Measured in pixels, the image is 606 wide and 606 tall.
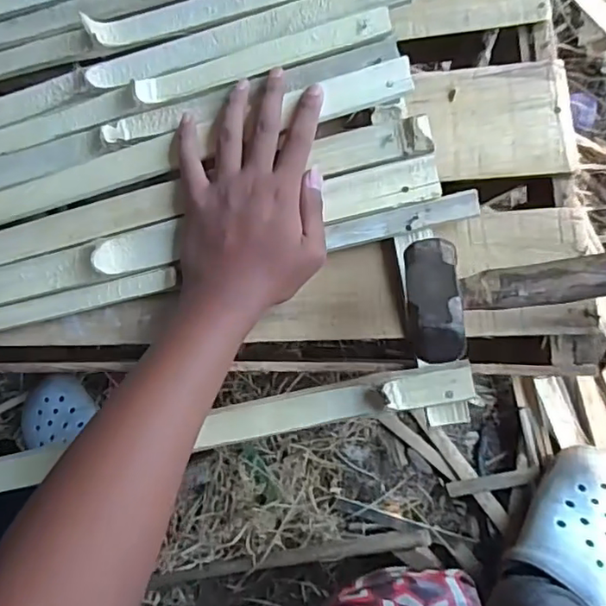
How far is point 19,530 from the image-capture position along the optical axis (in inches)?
11.63

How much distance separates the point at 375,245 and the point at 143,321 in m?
0.20

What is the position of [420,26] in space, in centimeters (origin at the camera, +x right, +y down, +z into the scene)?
(9.3, -22.7, 45.6)

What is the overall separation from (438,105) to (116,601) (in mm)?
410

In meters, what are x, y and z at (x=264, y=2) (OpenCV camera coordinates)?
(-0.032, -0.244, 0.432)

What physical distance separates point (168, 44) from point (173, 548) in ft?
1.95

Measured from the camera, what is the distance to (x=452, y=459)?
764 millimetres

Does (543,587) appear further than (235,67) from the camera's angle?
Yes

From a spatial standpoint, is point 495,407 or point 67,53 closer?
point 67,53

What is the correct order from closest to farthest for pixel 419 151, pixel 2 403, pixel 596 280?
1. pixel 596 280
2. pixel 419 151
3. pixel 2 403

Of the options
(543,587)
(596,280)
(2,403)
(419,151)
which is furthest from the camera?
(2,403)

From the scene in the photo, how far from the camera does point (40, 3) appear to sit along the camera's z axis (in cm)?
43.8

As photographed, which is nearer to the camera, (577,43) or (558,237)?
(558,237)

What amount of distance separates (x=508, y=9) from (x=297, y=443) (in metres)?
0.54

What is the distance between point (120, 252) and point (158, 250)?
30 millimetres

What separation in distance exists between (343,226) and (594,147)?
0.51m

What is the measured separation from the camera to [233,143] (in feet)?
1.33

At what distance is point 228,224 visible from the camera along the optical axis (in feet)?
1.28

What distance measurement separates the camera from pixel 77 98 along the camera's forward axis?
0.43 meters

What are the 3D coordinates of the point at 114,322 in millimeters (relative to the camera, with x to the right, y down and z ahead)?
(-158, 15, 443)

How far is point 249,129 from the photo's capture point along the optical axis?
414 mm

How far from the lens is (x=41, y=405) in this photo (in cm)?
72.0

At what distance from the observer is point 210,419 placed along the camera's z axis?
1.379ft
